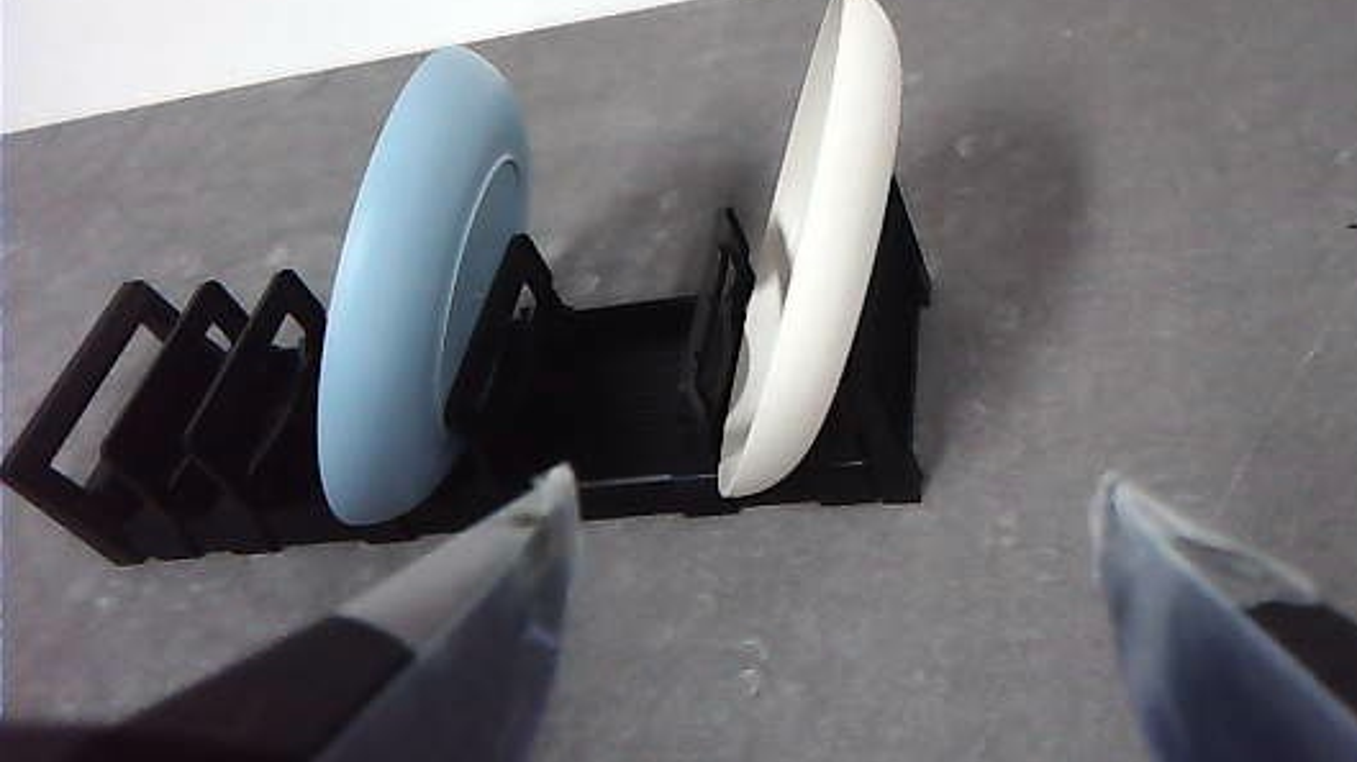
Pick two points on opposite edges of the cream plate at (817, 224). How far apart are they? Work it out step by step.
Actual span ≈ 17.4 cm
Opposite edges: (751, 496), (883, 11)
Span in the image = √((883 − 751)² + (496 − 11)²) = 503 px
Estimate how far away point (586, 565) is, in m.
0.49
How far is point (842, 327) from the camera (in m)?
0.36
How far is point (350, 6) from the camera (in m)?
0.82
